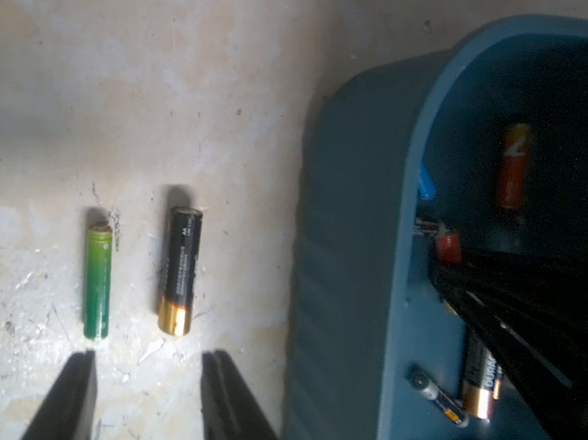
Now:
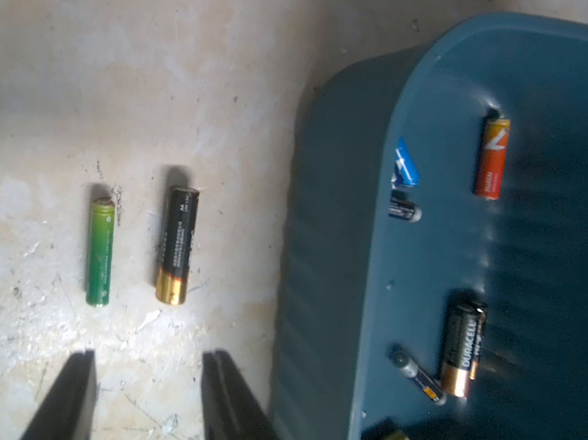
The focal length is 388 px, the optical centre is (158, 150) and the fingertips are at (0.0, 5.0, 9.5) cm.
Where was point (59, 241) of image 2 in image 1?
[54, 270]
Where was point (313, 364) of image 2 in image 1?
[330, 396]
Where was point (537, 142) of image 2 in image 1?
[561, 148]
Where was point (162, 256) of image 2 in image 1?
[164, 283]
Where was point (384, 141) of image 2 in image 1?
[406, 154]
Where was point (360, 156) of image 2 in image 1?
[378, 169]
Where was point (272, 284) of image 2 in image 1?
[282, 307]
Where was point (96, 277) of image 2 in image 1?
[94, 309]
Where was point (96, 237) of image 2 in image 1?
[93, 266]
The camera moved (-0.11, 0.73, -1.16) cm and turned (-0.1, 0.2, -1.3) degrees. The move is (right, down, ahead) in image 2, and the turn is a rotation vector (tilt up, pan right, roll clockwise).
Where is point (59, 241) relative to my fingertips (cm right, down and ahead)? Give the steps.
Same point in image 1: (54, 270)
Lens distortion: small
With the camera's turn undone = (54, 270) rotated by (0.1, -0.2, 1.3) degrees = (50, 267)
Parallax in y = 267 - 241 = 26 px
Pixels from centre = 267 - 150 = 117 px
Depth = (focal length × move down - pixels from centre × move ahead) / parallax = (388 × 0.73 - 117 × (-1.16)) / 26 = (283.24 - (-135.72)) / 26 = 418.96 / 26 = 16.1 cm
Right of the camera ≈ -4.1 cm
Down from the camera ≈ 3.5 cm
From the fingertips = (right, down, depth) - fingertips = (-4.1, 3.5, 16.1) - (0.0, 5.0, 9.5) = (-4.1, -1.5, 6.6) cm
Between the fingers? no
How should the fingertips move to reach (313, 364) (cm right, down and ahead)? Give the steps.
Same point in image 1: (330, 396)
Lens distortion: small
With the camera's turn undone = (330, 396) rotated by (0.1, -0.2, 1.3) degrees = (323, 398)
Parallax in y = 398 - 364 = 34 px
Pixels from centre = 398 - 150 = 248 px
Depth = (focal length × move down - pixels from centre × move ahead) / parallax = (388 × 0.73 - 248 × (-1.16)) / 34 = (283.24 - (-287.68)) / 34 = 570.92 / 34 = 16.8 cm
Right of the camera ≈ 6.8 cm
Down from the camera ≈ 8.7 cm
From the fingertips = (right, down, depth) - fingertips = (6.8, 8.7, 16.8) - (0.0, 5.0, 9.5) = (6.8, 3.7, 7.3) cm
Between the fingers? no
